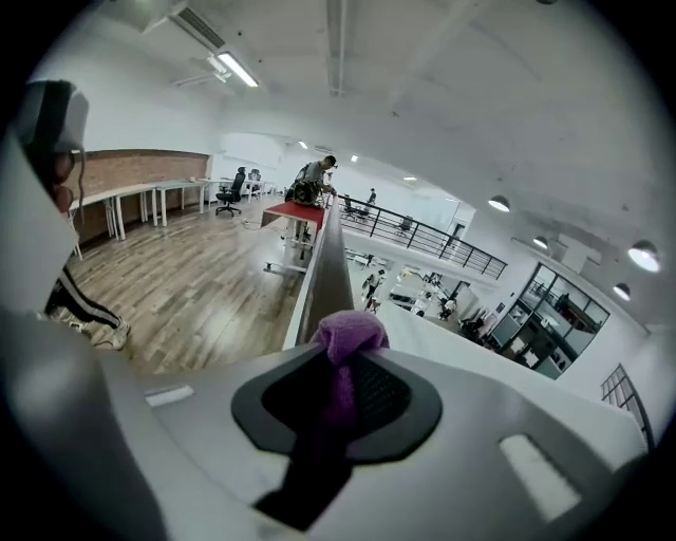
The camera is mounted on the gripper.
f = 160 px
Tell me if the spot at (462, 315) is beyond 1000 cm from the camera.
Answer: nope
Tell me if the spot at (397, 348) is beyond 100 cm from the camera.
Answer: yep
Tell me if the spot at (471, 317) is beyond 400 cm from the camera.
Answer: yep
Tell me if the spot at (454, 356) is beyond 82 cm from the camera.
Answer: yep
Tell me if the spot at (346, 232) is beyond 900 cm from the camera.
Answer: nope
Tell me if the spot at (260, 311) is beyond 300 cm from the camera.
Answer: nope
